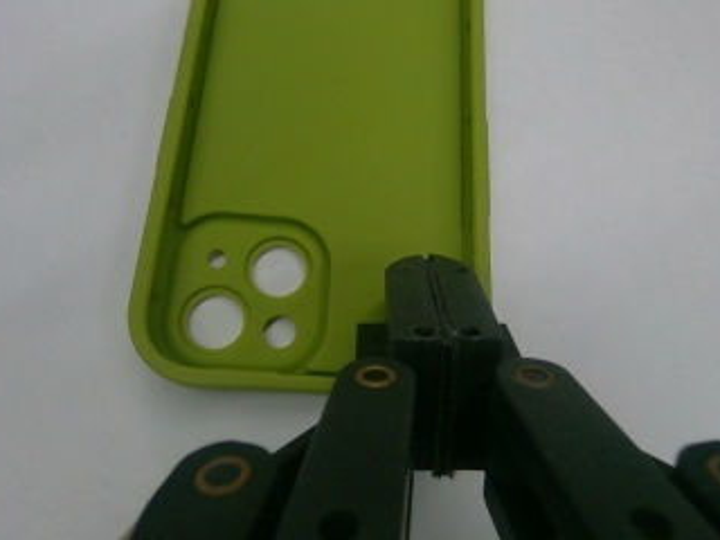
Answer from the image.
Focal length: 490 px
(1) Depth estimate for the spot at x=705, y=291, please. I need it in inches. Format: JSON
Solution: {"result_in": 5.0}
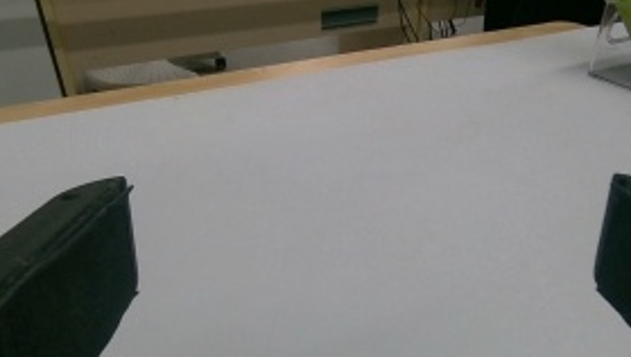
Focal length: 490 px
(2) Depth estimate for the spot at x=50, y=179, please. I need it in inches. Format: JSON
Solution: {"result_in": 12.7}
